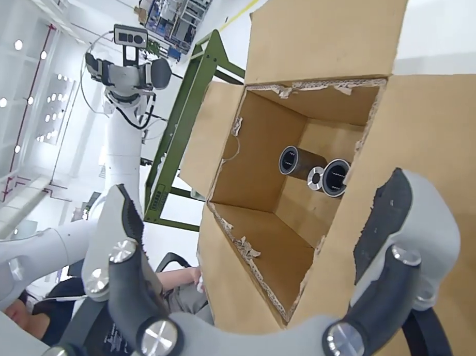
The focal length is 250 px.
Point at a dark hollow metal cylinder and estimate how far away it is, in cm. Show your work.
Pixel: (294, 163)
Edges: (296, 177), (306, 151)
Size in pixels = sqrt((306 - 296)**2 + (177 - 151)**2) = 28 px
Physical size ~ 4.7 cm
Depth = focal length * physical size / size in pixels = 250 * 4.7 / 28 = 42.0 cm
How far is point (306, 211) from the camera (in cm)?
45.4
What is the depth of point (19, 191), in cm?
551.6
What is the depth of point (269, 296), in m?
0.254
